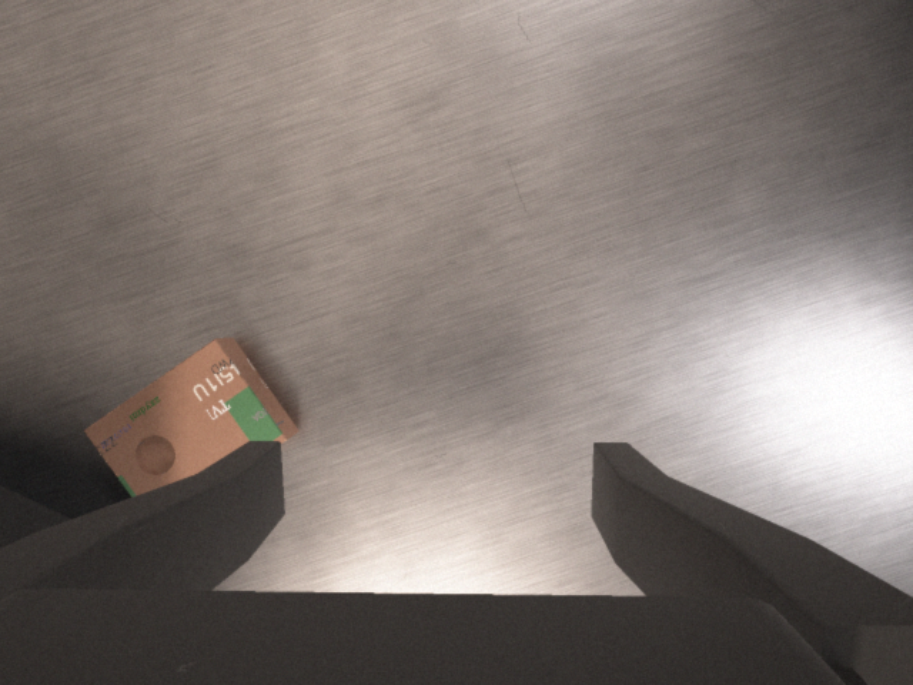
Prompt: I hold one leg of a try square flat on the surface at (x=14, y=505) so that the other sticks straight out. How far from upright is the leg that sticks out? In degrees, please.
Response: 90

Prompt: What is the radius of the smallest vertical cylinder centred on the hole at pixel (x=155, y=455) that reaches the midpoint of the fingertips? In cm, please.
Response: 12

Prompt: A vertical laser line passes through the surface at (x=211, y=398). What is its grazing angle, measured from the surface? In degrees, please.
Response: 90

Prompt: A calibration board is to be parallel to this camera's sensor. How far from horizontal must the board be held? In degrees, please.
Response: 2

